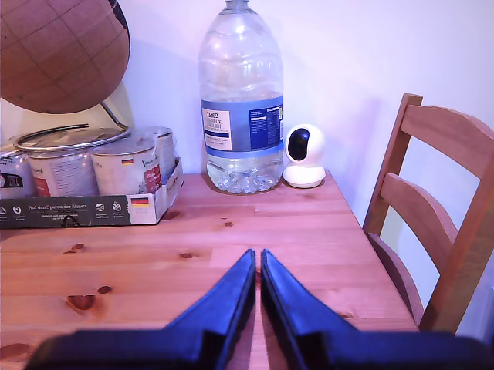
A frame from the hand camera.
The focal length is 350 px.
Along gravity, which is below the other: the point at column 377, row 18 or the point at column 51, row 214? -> The point at column 51, row 214
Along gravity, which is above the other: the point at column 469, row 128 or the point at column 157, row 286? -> The point at column 469, row 128
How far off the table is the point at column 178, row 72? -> About 0.193 m
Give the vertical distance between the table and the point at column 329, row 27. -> About 0.258 m
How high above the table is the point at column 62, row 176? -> About 0.067 m
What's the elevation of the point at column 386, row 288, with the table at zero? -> About 0.000 m
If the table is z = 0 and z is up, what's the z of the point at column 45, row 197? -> About 0.042 m
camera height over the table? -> About 0.248 m
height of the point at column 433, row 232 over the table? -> About 0.037 m
